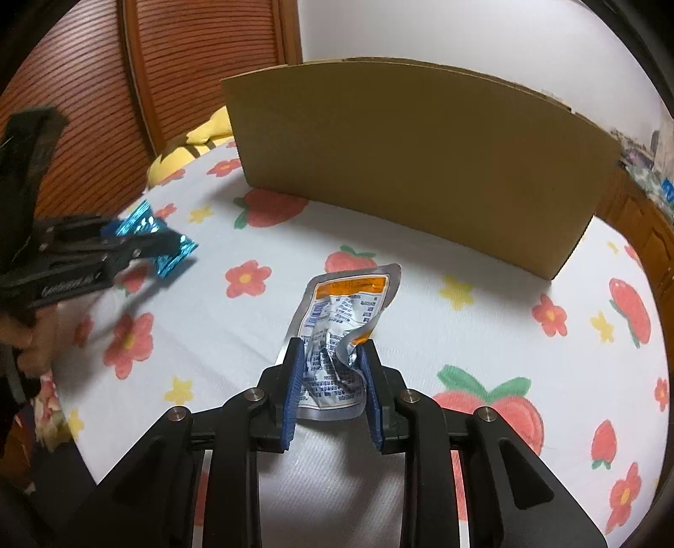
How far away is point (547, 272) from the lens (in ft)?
0.468

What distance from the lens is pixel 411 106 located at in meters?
0.120

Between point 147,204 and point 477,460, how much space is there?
0.238 meters

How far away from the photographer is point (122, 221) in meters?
0.154

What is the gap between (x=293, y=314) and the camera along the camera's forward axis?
0.150 metres

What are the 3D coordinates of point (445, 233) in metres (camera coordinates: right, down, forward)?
(0.086, -0.034, 0.178)

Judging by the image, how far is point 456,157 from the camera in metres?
0.130

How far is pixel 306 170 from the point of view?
202 millimetres

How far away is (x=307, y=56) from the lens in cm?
155.4

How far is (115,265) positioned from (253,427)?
0.387ft

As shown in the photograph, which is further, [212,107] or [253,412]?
[212,107]

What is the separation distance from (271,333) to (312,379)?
48 mm

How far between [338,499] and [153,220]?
0.727 feet

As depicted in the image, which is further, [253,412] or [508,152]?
[508,152]

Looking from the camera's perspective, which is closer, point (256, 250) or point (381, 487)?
point (381, 487)

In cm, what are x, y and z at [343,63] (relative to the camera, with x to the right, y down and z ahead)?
(0.8, -12.9, 11.6)

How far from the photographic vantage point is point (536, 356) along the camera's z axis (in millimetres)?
114
